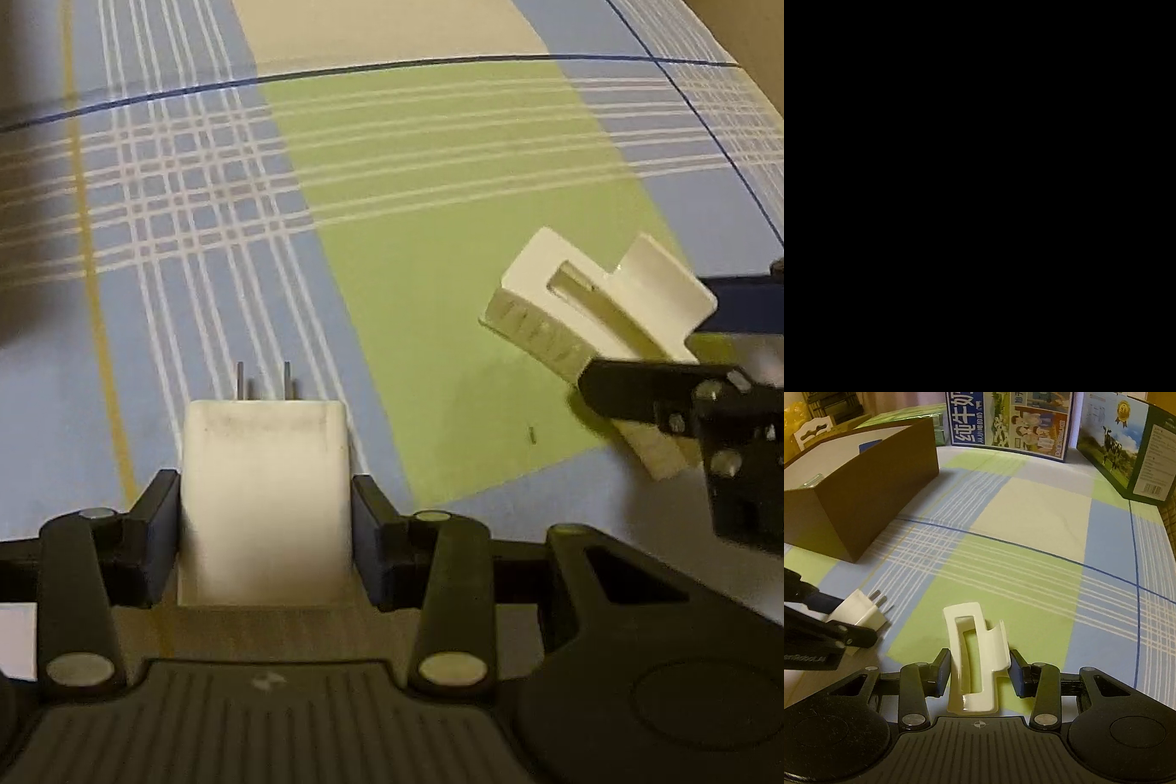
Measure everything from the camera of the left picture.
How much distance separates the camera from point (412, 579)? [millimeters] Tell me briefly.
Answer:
The estimated depth of point (412, 579) from the camera is 106 millimeters.
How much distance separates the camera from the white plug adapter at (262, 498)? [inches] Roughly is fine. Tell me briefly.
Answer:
In this image, the depth of the white plug adapter at (262, 498) is roughly 6 inches.
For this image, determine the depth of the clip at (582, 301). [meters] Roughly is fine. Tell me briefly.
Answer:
The clip at (582, 301) sits 0.20 meters from the camera.
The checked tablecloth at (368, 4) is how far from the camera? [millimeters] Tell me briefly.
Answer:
Along the camera's viewing axis, the checked tablecloth at (368, 4) is 263 millimeters out.
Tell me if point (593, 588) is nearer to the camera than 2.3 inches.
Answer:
No
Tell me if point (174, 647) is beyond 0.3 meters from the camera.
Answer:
No
